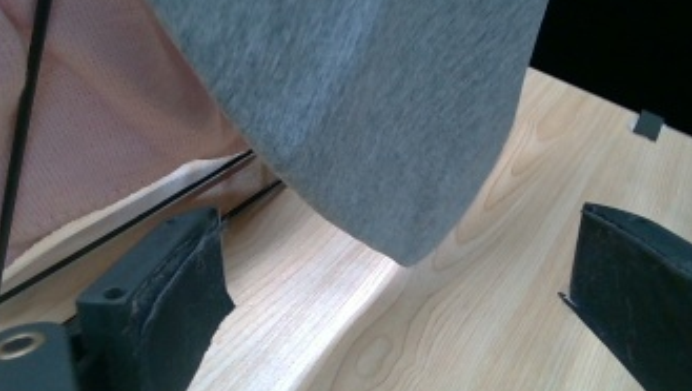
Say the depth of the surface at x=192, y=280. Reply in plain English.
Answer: 83 millimeters from the camera.
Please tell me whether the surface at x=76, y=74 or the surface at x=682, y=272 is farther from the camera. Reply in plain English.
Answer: I'd go with the surface at x=76, y=74.
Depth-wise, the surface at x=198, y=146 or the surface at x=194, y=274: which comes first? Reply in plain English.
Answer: Pretty sure it's the surface at x=194, y=274.
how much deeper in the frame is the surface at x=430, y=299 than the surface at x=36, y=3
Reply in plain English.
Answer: 110 millimeters, approximately.
